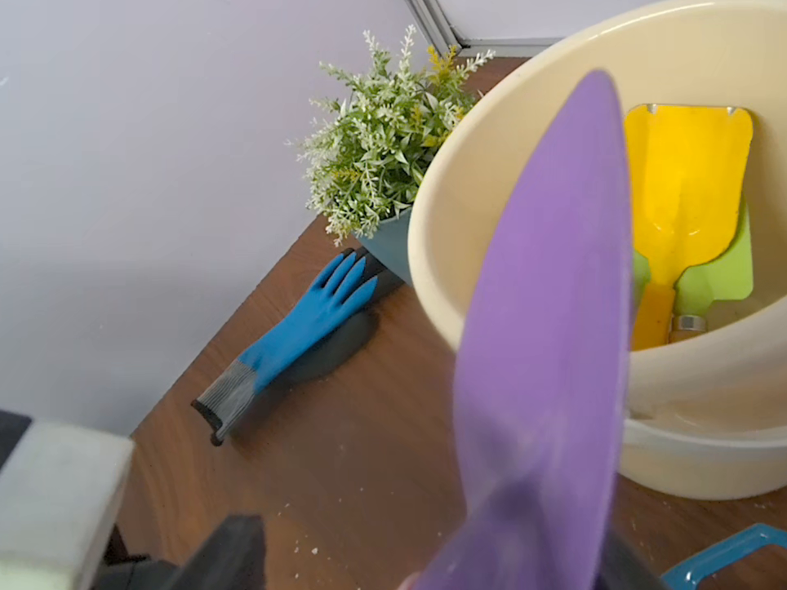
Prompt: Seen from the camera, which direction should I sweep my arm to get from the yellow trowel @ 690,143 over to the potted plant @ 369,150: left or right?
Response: left

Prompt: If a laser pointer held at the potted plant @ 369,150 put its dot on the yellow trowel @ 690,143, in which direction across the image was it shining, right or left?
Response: right

